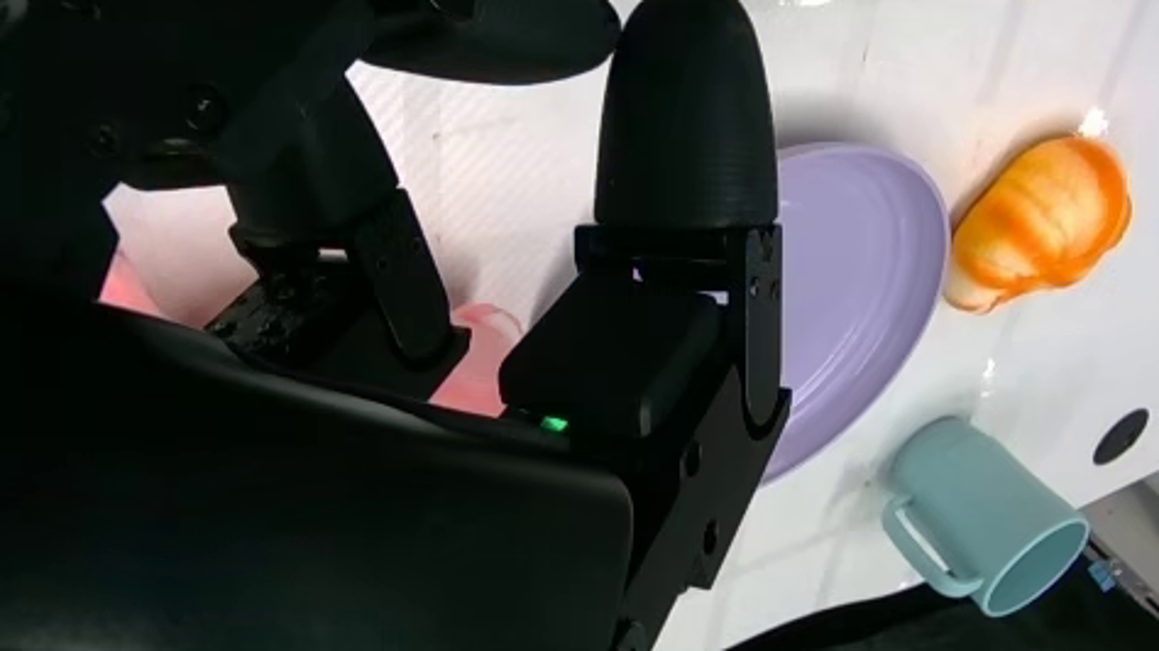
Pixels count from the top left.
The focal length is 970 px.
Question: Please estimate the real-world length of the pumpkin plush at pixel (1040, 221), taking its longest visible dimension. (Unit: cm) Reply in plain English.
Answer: The true length of the pumpkin plush at pixel (1040, 221), not its pixel size, is 10.8 cm.

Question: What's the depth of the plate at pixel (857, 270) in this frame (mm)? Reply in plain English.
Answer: Seen from the camera, the plate at pixel (857, 270) lies at a depth of 457 mm.

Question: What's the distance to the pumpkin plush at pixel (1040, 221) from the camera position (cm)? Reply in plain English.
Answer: In camera coordinates, the pumpkin plush at pixel (1040, 221) has a depth of 45.6 cm.

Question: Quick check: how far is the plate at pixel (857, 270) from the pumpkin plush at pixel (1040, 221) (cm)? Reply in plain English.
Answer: In the real scene, the plate at pixel (857, 270) and the pumpkin plush at pixel (1040, 221) are separated by 9.0 cm, point to point.

